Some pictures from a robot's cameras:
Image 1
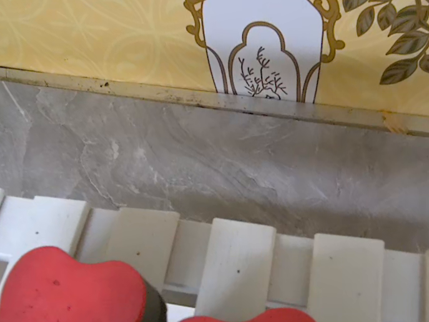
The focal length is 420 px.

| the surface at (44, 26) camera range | 535 mm |
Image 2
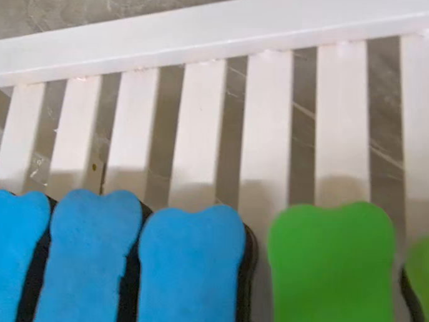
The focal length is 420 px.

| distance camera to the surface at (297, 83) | 182 mm |
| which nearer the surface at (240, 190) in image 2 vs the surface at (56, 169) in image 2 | the surface at (240, 190) in image 2 |
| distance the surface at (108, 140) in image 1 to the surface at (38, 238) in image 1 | 389 mm |
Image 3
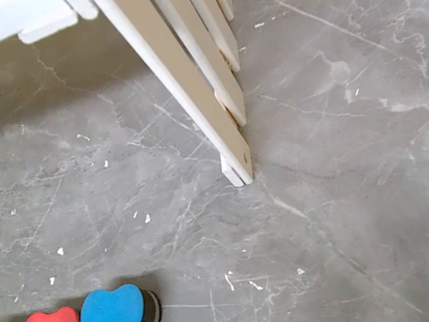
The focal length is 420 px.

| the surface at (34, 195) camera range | 302 mm |
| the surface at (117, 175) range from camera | 278 mm |
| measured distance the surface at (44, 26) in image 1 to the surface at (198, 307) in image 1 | 498 mm |
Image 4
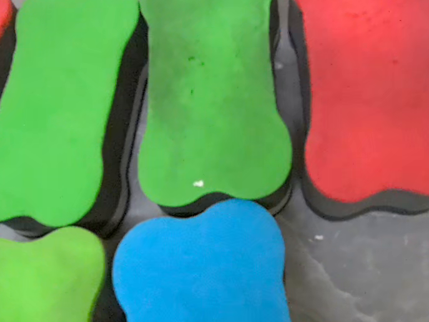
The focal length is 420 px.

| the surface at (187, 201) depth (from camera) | 100 mm |
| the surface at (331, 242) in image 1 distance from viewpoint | 117 mm |
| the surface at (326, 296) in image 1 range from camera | 109 mm |
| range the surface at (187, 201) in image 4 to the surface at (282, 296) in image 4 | 30 mm |
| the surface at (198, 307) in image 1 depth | 114 mm |
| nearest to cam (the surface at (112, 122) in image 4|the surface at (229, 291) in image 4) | the surface at (229, 291) in image 4 |
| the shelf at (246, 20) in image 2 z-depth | 188 mm |
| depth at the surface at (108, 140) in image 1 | 514 mm |
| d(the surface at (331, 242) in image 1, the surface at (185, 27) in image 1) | 395 mm |
